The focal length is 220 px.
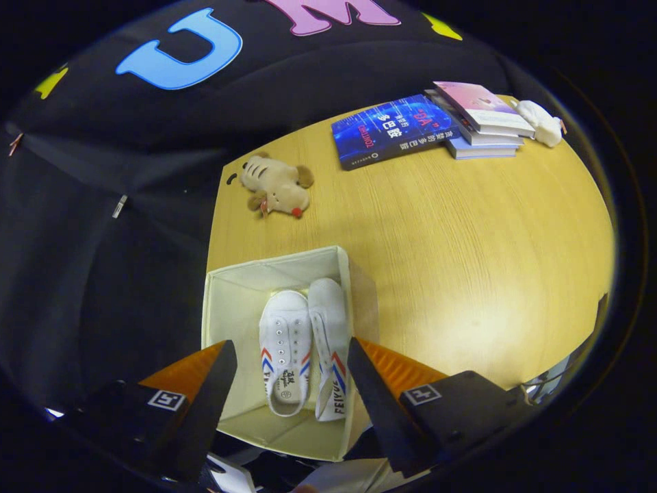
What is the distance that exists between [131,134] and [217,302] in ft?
2.452

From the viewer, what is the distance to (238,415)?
0.218m

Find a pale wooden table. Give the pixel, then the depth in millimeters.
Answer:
(465, 260), 307 millimeters

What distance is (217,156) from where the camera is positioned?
0.678m

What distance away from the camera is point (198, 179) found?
2.478 ft

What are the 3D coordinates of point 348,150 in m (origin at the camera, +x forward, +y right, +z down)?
(0.428, 0.049, -0.228)

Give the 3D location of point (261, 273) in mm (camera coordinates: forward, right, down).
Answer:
(272, -83, 39)

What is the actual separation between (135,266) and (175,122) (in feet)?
1.966

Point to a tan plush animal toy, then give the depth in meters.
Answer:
[276,185], 0.441 meters

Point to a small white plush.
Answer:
[540,122]

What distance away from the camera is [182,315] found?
0.685m

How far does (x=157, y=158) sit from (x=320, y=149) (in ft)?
1.992

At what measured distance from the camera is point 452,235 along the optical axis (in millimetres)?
329

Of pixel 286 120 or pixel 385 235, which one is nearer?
pixel 385 235

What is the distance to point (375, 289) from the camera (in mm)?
335

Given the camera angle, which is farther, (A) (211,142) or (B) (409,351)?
(A) (211,142)

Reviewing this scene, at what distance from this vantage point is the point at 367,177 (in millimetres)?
433

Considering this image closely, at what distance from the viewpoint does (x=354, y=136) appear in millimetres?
435

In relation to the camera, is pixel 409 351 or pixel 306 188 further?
pixel 306 188

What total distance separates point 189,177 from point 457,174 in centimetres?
88.8
